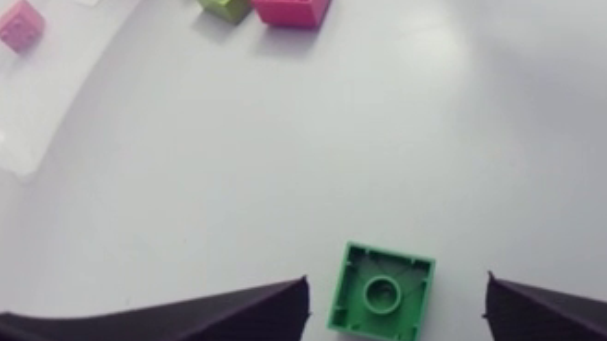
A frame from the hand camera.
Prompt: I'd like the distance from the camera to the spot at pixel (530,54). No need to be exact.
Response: 7 in

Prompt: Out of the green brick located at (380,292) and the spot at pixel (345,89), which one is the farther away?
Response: the spot at pixel (345,89)

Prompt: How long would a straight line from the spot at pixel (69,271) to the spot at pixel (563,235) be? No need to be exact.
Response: 10 in

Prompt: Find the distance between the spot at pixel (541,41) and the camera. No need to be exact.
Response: 7 in

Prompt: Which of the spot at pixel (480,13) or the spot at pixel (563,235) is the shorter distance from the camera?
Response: the spot at pixel (563,235)

